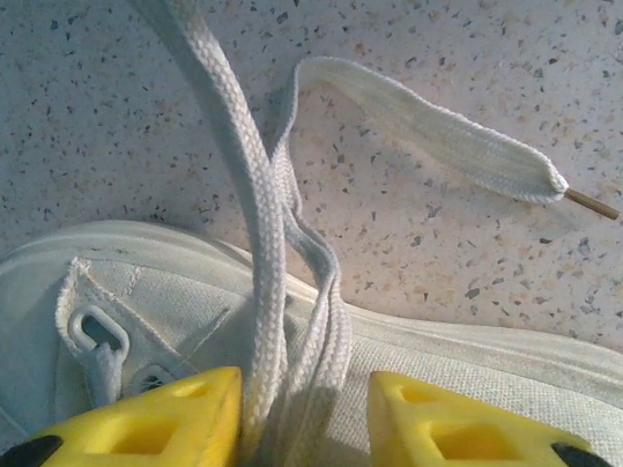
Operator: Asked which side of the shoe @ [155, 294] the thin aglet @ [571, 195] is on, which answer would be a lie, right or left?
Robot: Left.
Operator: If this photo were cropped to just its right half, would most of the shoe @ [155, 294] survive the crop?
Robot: No.
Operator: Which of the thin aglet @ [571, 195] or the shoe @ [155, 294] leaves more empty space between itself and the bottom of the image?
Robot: The thin aglet.
